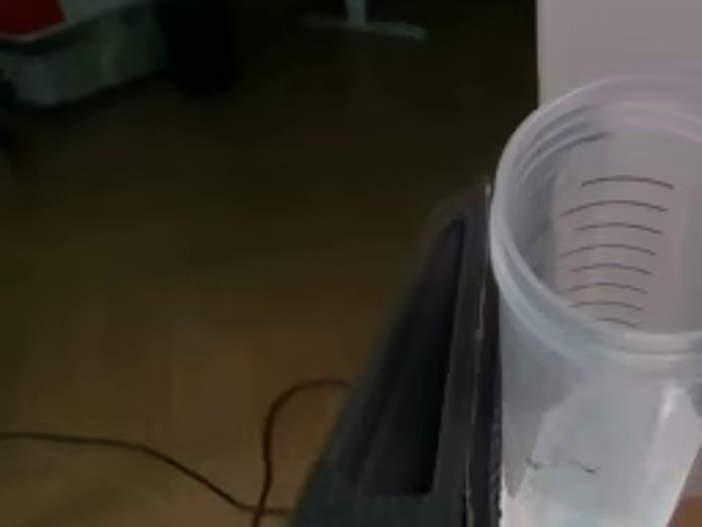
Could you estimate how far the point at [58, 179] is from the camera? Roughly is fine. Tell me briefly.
The point at [58, 179] has a depth from the camera of 2.7 meters.
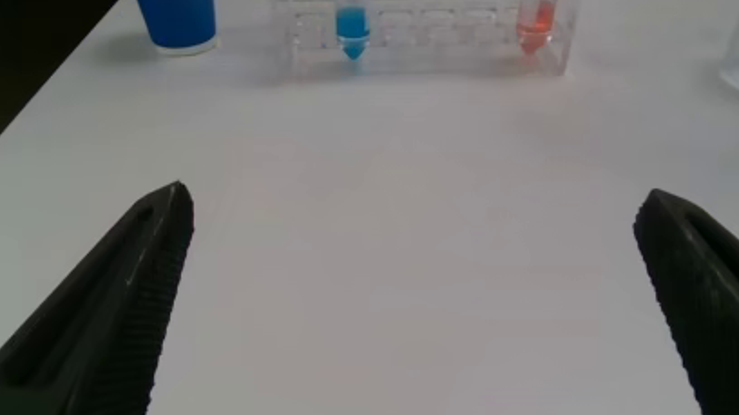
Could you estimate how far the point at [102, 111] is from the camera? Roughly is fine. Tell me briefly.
The point at [102, 111] has a depth from the camera of 0.5 meters.
